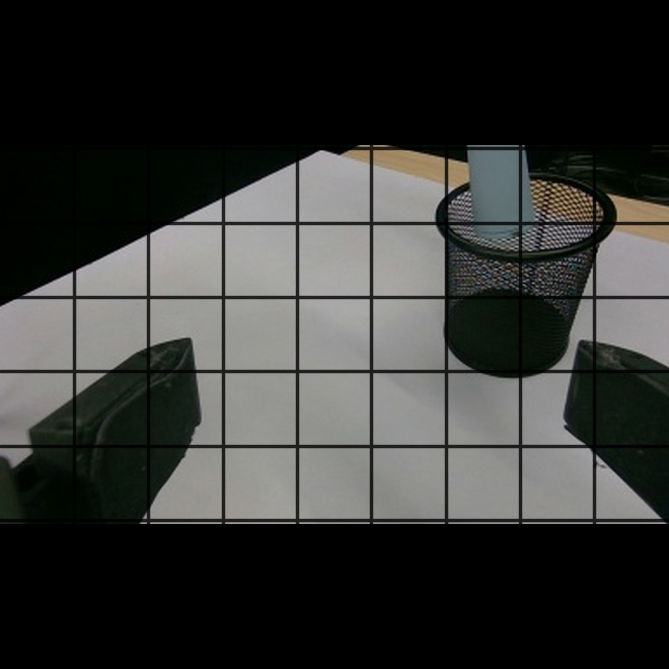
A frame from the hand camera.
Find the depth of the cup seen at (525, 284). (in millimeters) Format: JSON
{"estimate_mm": 187}

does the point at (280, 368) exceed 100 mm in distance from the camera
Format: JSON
{"estimate": true}

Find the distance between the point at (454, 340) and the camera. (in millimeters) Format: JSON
{"estimate_mm": 254}

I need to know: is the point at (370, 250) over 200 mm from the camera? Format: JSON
{"estimate": true}

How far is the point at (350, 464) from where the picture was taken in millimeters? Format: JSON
{"estimate_mm": 223}

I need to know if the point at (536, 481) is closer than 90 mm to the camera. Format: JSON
{"estimate": false}

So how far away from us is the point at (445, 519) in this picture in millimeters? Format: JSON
{"estimate_mm": 191}

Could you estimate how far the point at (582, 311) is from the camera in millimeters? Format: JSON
{"estimate_mm": 266}

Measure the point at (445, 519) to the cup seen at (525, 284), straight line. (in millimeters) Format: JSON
{"estimate_mm": 126}

